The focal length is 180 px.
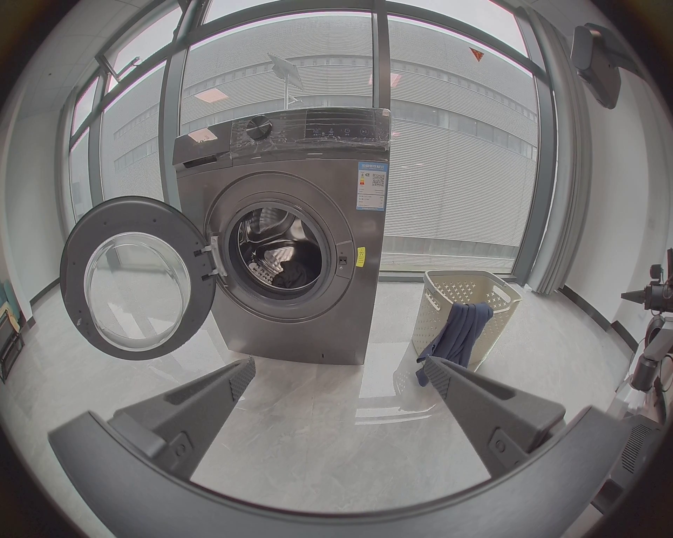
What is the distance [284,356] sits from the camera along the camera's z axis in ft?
2.224

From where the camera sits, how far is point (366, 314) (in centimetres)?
55.8

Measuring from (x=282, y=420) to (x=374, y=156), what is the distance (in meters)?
0.812

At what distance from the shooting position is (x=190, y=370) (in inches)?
22.99

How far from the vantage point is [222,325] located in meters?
0.631

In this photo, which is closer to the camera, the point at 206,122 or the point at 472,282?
the point at 472,282

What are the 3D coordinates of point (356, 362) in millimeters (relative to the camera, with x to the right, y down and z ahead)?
(80, 380, 675)

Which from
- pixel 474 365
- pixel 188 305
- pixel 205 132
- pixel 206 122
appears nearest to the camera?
pixel 205 132

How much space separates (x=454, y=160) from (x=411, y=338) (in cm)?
120.9

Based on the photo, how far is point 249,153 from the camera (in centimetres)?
36.3

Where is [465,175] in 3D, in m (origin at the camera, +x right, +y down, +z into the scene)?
(0.935, -0.670, 1.054)

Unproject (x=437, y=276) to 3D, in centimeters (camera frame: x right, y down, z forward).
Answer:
(42.8, 3.7, 70.9)

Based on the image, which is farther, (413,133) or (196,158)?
(413,133)

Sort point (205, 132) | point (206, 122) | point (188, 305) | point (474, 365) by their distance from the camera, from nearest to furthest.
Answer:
point (205, 132) → point (188, 305) → point (474, 365) → point (206, 122)

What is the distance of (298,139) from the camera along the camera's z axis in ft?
1.132

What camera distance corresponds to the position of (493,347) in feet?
2.293

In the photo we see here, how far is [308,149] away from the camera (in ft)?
1.173

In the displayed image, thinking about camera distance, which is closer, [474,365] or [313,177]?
[313,177]

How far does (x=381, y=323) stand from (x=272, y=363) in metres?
0.576

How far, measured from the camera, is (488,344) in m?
0.591

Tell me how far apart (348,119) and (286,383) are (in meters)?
0.847

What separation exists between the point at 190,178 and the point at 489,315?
0.999 m

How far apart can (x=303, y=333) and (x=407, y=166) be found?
1.168m
